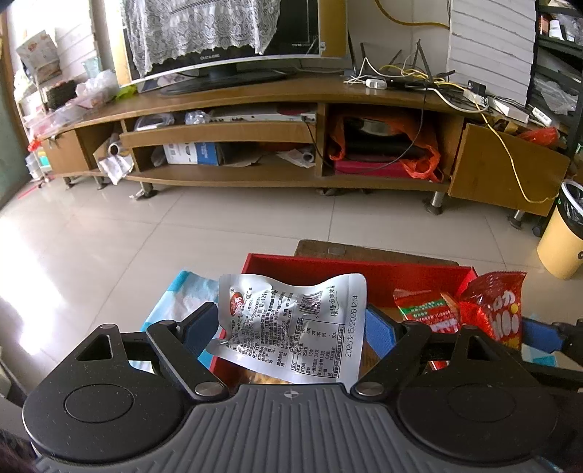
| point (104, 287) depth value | 685 millimetres |
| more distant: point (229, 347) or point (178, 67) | point (178, 67) |
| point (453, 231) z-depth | 778 millimetres |
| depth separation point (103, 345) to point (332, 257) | 335 millimetres |
